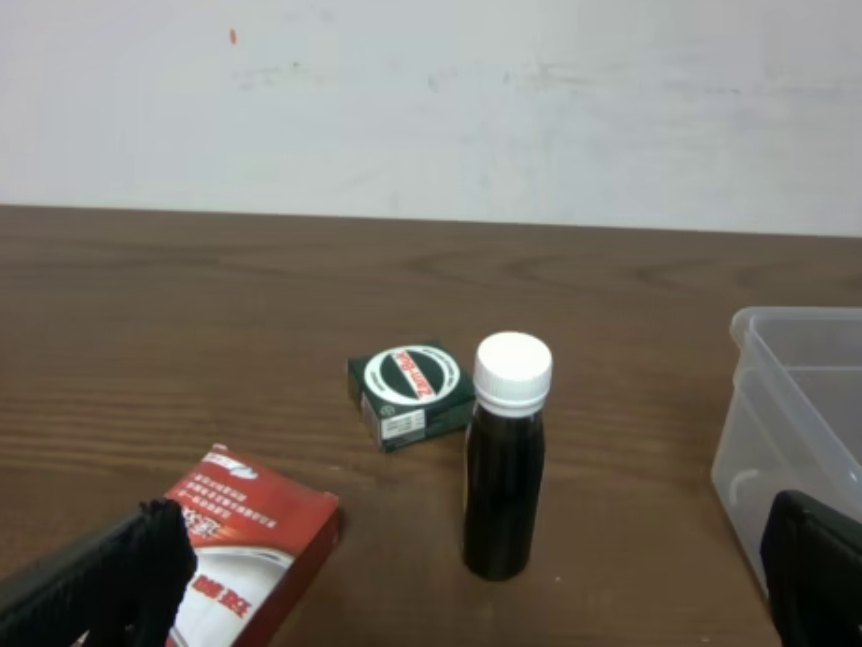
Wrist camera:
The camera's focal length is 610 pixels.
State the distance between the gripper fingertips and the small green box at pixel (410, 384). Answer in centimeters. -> Approx. 25.7 centimeters
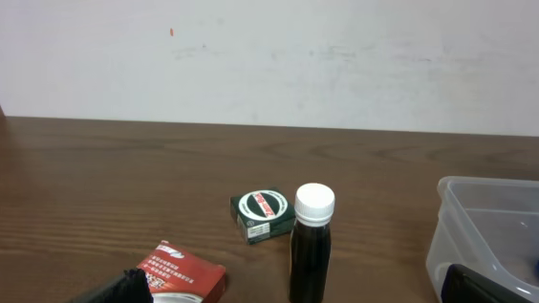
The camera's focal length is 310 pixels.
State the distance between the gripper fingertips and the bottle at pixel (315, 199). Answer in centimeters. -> Approx. 13.6 centimeters
